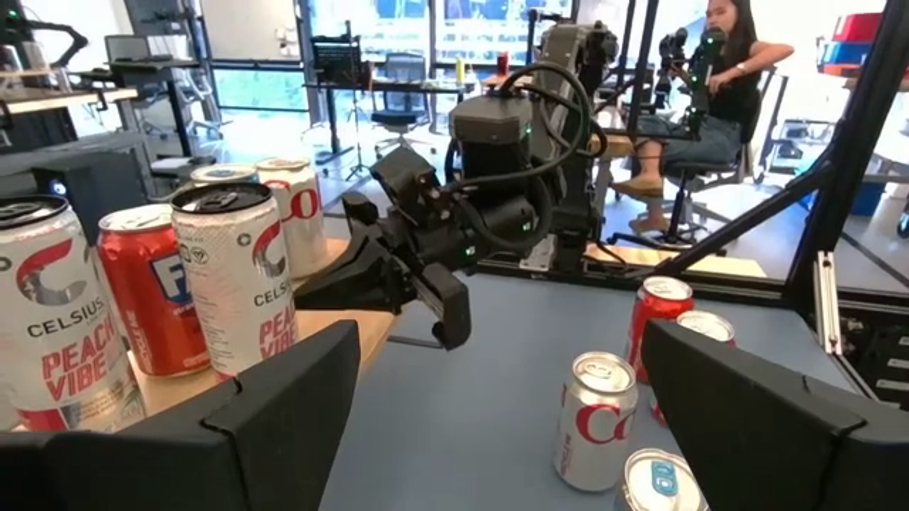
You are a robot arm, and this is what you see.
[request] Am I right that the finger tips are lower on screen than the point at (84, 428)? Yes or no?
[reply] No.
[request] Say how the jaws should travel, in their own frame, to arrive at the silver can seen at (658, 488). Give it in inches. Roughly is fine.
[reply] Measured from the fingertips in the tool frame, the silver can seen at (658, 488) lies 5 inches to the right, 7 inches down and 5 inches forward.
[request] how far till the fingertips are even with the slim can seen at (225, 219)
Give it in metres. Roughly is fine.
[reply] Roughly 0.17 metres.
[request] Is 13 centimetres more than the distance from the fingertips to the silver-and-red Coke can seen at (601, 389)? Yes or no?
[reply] no
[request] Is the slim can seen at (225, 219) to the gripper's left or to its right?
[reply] Going by the photo, left.
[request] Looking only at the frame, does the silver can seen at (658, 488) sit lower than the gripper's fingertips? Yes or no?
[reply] Yes.
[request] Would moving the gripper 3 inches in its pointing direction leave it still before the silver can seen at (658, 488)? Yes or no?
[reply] yes
